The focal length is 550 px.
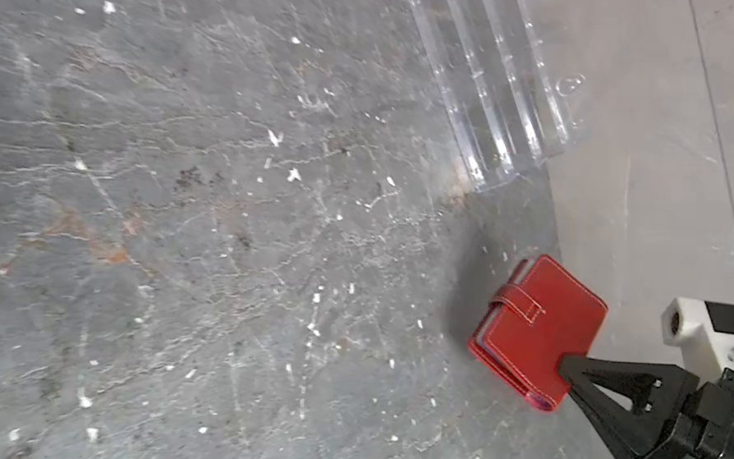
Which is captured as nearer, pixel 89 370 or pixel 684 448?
pixel 89 370

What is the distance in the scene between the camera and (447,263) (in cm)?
48.5

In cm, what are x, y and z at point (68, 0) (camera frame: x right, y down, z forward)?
(-13.5, -9.6, 24.1)

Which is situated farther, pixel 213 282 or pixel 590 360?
pixel 590 360

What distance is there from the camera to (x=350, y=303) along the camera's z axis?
0.361 metres

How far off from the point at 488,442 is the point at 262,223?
0.972 feet

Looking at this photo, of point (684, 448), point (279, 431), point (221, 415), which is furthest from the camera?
point (684, 448)

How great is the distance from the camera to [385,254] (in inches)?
16.03

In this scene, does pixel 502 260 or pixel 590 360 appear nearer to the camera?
pixel 590 360

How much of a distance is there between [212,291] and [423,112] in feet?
0.961

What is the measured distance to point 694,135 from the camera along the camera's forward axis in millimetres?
730

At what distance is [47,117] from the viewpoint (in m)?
0.220

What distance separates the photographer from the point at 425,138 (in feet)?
1.639

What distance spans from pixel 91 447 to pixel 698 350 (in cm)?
44.3

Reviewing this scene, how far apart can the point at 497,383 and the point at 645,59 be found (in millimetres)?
472

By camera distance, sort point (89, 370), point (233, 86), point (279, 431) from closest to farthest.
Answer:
point (89, 370) → point (279, 431) → point (233, 86)

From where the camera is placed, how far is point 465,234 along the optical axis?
0.527 m

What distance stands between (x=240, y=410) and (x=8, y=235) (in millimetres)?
133

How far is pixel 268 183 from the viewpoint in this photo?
1.053ft

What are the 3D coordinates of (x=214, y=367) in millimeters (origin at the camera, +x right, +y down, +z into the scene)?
(-77, 64, 263)

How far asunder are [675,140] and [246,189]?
623mm

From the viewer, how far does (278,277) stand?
1.027 ft

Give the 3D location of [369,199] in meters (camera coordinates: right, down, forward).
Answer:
(-0.001, -0.020, 0.407)
